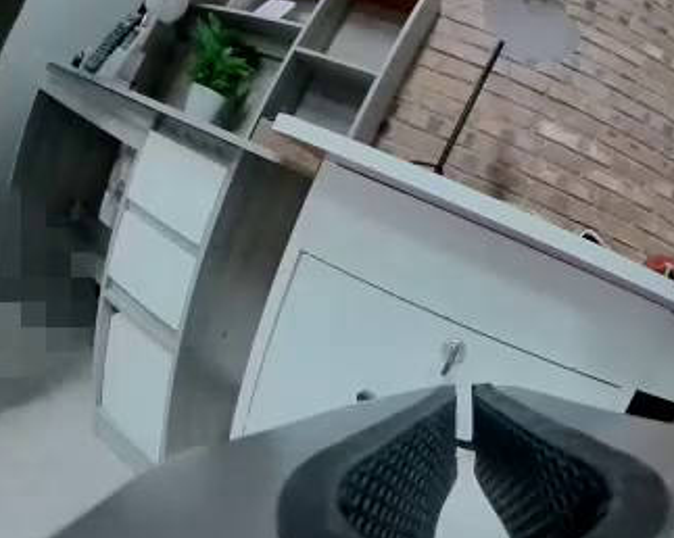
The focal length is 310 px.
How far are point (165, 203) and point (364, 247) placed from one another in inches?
15.68

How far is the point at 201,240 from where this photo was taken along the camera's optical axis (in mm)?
490

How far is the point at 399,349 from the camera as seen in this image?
10.01 inches

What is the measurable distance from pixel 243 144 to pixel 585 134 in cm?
79.0

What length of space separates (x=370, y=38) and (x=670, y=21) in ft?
3.195

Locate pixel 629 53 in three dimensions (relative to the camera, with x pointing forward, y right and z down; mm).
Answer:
(502, 772, -626)

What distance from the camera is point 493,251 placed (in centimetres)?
21.7

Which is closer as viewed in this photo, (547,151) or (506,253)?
(506,253)

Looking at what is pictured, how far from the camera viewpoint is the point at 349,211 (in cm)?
26.0

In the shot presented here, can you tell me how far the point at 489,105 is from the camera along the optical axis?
2.235 feet

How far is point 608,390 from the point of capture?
0.189 meters

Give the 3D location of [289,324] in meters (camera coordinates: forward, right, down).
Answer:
(0.291, -0.042, 0.048)

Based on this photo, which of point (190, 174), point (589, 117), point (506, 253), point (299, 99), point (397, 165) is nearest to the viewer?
point (397, 165)

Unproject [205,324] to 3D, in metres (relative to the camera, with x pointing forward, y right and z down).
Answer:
(0.567, -0.226, 0.094)

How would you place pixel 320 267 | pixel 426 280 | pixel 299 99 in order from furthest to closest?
1. pixel 299 99
2. pixel 320 267
3. pixel 426 280

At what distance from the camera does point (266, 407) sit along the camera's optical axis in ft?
1.017

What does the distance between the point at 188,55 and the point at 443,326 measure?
1.044 m

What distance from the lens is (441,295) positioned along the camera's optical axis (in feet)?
0.776

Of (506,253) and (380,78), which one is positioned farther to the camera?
(380,78)

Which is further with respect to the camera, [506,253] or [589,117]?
[589,117]

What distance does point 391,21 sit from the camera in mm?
746

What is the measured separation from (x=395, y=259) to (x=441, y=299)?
0.048 meters

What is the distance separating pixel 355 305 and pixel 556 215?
66.2 centimetres
